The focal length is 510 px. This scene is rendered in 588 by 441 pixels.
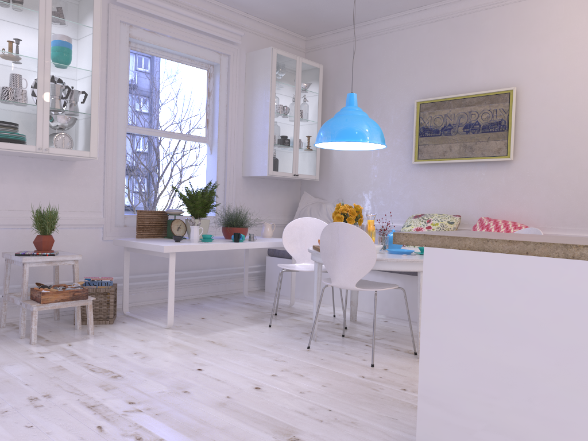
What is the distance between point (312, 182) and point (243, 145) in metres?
1.02

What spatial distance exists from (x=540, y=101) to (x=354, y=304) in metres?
2.33

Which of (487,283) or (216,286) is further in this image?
(216,286)

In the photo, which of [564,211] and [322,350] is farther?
[564,211]

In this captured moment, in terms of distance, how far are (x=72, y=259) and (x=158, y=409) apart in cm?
171

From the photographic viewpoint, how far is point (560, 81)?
4.21 metres

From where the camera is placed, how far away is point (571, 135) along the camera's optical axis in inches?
163

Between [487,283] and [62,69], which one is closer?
[487,283]

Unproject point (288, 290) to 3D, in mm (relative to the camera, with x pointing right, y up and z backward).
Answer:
(-56, -727, -5266)

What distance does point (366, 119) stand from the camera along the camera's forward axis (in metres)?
3.77

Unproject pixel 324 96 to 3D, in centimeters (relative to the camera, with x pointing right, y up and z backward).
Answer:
(36, 144, -591)

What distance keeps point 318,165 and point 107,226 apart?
8.03 ft

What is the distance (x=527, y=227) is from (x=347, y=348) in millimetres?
1954

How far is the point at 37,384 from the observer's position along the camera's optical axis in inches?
99.7

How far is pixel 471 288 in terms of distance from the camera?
1.72 m

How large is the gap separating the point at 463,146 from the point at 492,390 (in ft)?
11.2

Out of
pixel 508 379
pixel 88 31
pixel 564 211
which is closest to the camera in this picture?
pixel 508 379

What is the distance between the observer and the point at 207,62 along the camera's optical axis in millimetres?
5201

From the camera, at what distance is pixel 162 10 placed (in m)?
4.57

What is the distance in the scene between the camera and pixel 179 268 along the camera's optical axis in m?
4.93

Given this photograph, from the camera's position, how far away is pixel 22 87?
346 cm

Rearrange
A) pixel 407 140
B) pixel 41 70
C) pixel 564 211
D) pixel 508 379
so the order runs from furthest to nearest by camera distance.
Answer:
1. pixel 407 140
2. pixel 564 211
3. pixel 41 70
4. pixel 508 379

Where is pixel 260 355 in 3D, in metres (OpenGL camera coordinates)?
(-0.21, -0.84, -3.16)
